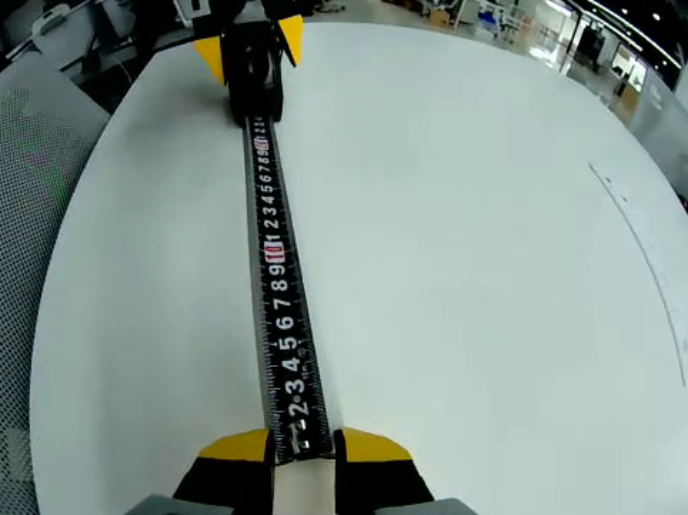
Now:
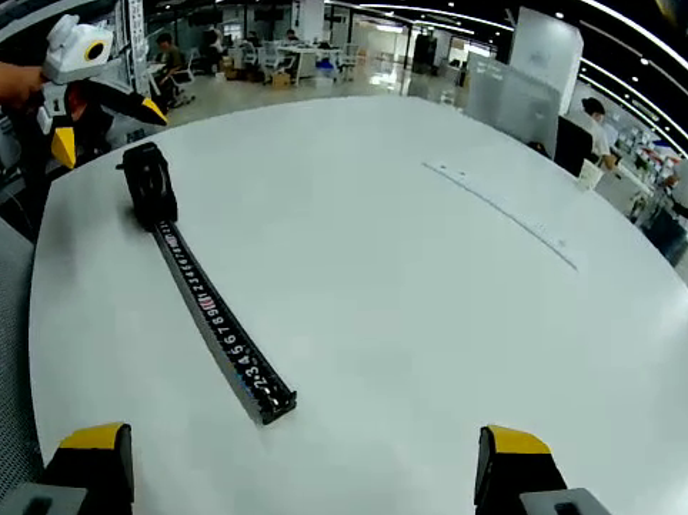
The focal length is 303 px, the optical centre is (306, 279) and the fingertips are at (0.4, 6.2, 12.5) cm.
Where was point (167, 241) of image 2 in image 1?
[255, 144]
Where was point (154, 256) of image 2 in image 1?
[232, 161]
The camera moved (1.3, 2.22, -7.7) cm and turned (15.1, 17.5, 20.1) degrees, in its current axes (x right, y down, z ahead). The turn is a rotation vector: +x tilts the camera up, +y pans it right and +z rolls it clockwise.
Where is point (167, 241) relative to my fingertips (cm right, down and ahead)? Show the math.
Match in image 1: (255, 144)
Lens distortion: too large to triangulate
Estimated depth ≈ 27.6 cm
Right of the camera ≈ -13.7 cm
Down from the camera ≈ -3.7 cm
Offset = (right, down, depth) − fingertips = (-13.7, -3.7, 27.6) − (0.4, 6.2, 12.5) = (-14.1, -9.9, 15.1) cm
Would the fingertips close on that exact spot? no
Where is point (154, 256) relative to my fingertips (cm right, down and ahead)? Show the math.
Match in image 1: (232, 161)
Lens distortion: too large to triangulate
Estimated depth ≈ 27.2 cm
Right of the camera ≈ -14.9 cm
Down from the camera ≈ -2.3 cm
Offset = (right, down, depth) − fingertips = (-14.9, -2.3, 27.2) − (0.4, 6.2, 12.5) = (-15.3, -8.5, 14.7) cm
Would the fingertips close on that exact spot? no
